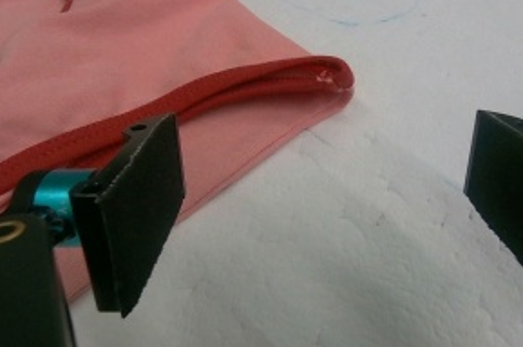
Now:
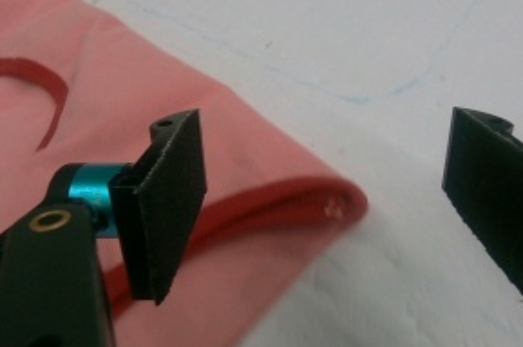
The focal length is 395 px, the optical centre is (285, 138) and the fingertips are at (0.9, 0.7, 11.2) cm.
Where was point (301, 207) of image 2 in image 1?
[294, 84]
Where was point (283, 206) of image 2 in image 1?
[277, 82]
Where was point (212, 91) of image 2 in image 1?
out of view
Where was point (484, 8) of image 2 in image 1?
out of view
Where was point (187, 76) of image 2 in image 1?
out of view
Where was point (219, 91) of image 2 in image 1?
out of view
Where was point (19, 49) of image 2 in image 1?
out of view
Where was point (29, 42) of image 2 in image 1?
out of view
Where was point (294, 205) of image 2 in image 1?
[287, 82]
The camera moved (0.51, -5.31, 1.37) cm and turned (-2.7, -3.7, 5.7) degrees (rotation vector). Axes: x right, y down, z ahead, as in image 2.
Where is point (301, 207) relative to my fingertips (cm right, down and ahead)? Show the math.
Match in image 1: (294, 84)
Lens distortion: small
Corrected for the turn = (294, 84) rotated by (2.7, 3.7, -5.7) degrees = (313, 63)
Disparity in y = 63 - 207 = -144 px
Pixels from centre = 63 - 138 = -75 px
Depth = (focal length × move down - pixels from centre × move ahead) / disparity = (395 × (-5.31) - (-75) × 1.37) / (-144) = (-2097.45 - (-102.75)) / (-144) = -1994.7 / (-144) = 13.9 cm
Right of the camera = (x - centre x) × depth / focal length = (301 - 285) × 13.9 / 395 = 0.6 cm
Down from the camera = (y - centre y) × depth / focal length = (207 - 138) × 13.9 / 395 = 2.4 cm
From the fingertips = (right, down, depth) - fingertips = (0.6, 2.4, 13.9) - (0.9, 0.7, 11.2) = (-0.3, 1.7, 2.7) cm
Is that point where the fingertips would close? no
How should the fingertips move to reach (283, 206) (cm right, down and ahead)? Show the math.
Match in image 1: (277, 82)
Lens distortion: small
Corrected for the turn = (277, 82) rotated by (2.7, 3.7, -5.7) degrees = (296, 63)
Disparity in y = 63 - 206 = -143 px
Pixels from centre = 63 - 138 = -75 px
Depth = (focal length × move down - pixels from centre × move ahead) / disparity = (395 × (-5.31) - (-75) × 1.37) / (-143) = (-2097.45 - (-102.75)) / (-143) = -1994.7 / (-143) = 13.9 cm
Right of the camera = (x - centre x) × depth / focal length = (283 - 285) × 13.9 / 395 = -0.1 cm
Down from the camera = (y - centre y) × depth / focal length = (206 - 138) × 13.9 / 395 = 2.4 cm
From the fingertips = (right, down, depth) - fingertips = (-0.1, 2.4, 13.9) - (0.9, 0.7, 11.2) = (-1.0, 1.7, 2.7) cm
Is that point where the fingertips would close? no
